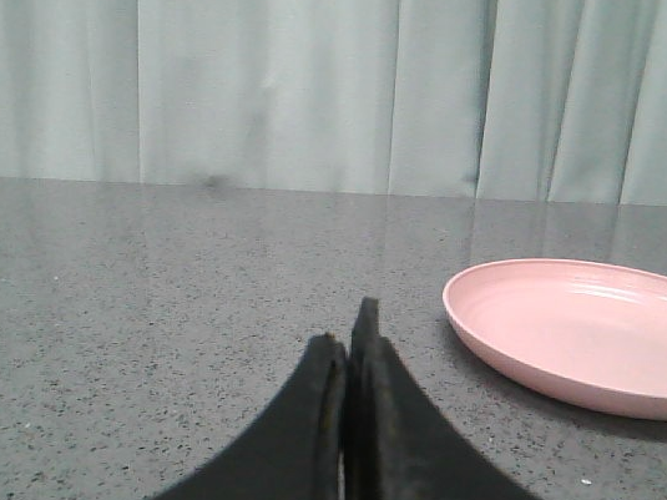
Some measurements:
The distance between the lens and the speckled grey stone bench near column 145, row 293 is 0.45 metres.
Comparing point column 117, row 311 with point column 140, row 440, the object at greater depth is point column 117, row 311.
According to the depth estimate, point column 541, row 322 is 0.41 metres from the camera.
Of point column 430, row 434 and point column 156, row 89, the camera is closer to point column 430, row 434.
